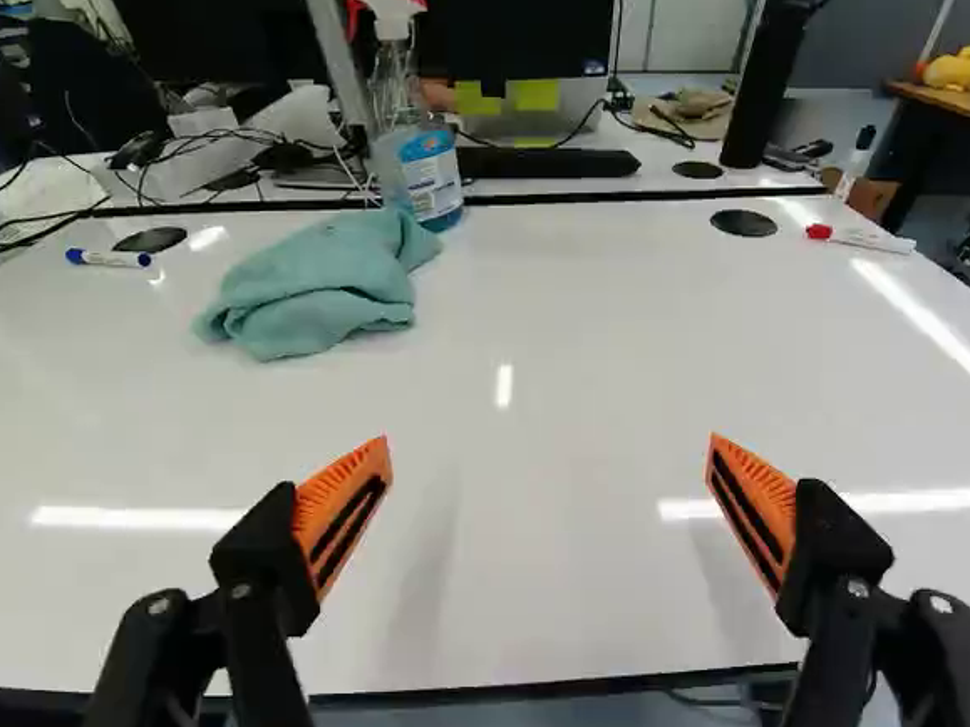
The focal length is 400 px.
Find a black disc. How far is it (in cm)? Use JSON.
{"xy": [734, 220], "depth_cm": 58.0}
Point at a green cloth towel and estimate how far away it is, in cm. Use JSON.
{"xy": [332, 282], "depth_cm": 36.9}
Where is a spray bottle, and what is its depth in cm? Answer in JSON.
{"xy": [414, 156], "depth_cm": 48.6}
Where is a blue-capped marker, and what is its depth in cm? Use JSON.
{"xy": [89, 253], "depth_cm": 48.6}
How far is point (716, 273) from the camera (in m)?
0.469
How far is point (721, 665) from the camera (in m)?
0.189
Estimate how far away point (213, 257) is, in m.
0.505
